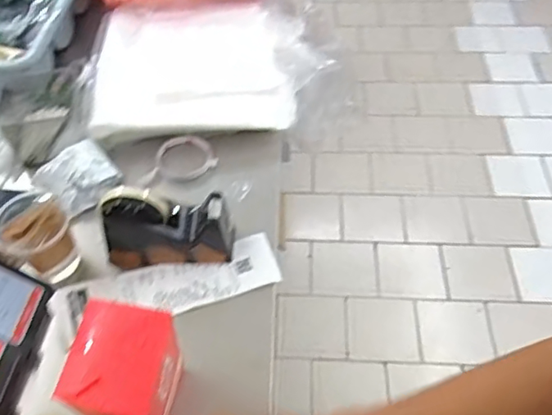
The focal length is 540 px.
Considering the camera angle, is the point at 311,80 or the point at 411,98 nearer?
the point at 311,80

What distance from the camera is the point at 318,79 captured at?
892 mm

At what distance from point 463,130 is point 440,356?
93.3 centimetres

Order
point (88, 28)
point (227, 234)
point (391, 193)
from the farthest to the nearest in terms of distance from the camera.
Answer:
point (391, 193) > point (88, 28) > point (227, 234)

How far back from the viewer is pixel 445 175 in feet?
6.63

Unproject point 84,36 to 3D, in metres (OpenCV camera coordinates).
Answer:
(-0.388, -0.346, 1.106)

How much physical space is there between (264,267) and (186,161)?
0.23 m

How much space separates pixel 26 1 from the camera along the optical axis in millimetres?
1027

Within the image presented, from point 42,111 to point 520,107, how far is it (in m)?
1.94

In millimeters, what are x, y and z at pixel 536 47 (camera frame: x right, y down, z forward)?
(1110, -680, 2379)

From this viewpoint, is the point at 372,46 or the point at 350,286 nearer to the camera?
the point at 350,286

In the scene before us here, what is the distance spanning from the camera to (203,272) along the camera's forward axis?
2.287ft

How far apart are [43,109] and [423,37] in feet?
6.31

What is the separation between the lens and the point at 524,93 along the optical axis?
2.28 m

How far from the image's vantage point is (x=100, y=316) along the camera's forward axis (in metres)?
0.52

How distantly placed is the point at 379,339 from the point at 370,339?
26 millimetres

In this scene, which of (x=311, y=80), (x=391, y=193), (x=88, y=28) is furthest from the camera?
(x=391, y=193)

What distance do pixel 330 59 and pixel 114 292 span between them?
19.82 inches

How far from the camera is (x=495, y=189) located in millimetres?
2035

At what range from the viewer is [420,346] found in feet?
5.03

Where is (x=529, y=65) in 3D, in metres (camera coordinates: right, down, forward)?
(1.060, -0.593, 2.333)

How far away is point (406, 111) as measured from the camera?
83.77 inches

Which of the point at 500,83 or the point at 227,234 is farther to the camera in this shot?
the point at 500,83
